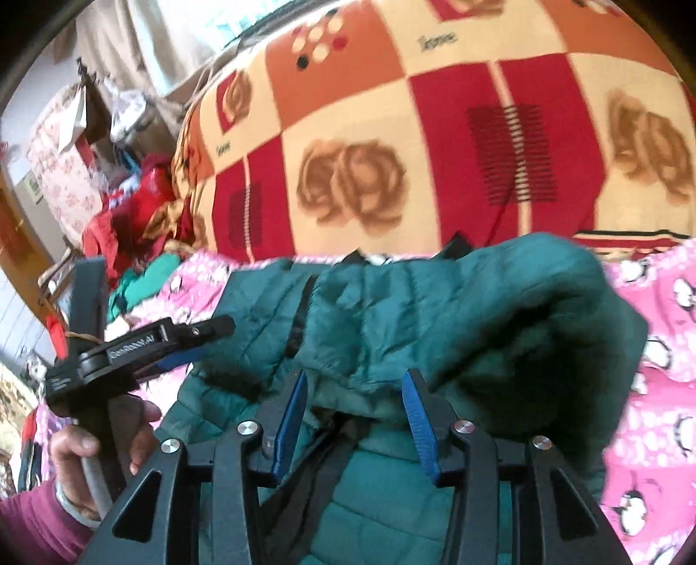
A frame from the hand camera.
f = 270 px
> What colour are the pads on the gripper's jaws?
The pads on the jaws are blue.
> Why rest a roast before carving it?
Resting lets the juices settle, so less liquid runs out when the meat is cut.
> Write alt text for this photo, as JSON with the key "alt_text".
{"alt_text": "Gripper jaws in front of a padded garment on a bed, with a hand holding a black handle at the left"}
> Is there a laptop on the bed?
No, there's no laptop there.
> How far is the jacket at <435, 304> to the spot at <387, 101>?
31 cm
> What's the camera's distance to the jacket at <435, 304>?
22 cm
